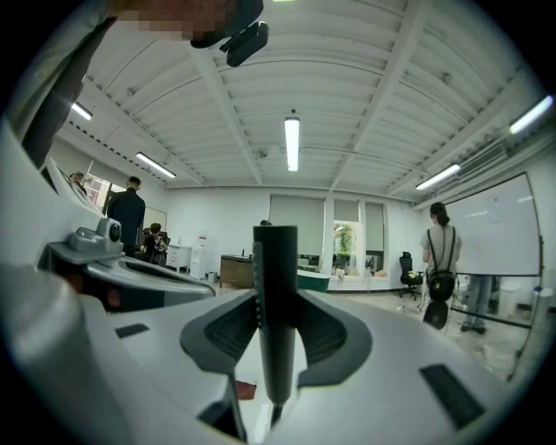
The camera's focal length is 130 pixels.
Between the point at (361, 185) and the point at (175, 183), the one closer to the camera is the point at (361, 185).
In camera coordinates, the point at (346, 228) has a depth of 3.40 metres.
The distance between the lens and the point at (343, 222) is 3.43 metres.
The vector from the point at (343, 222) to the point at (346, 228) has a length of 0.18 metres.
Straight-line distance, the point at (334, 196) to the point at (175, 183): 5.20 metres.
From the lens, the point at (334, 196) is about 3.49 metres away.
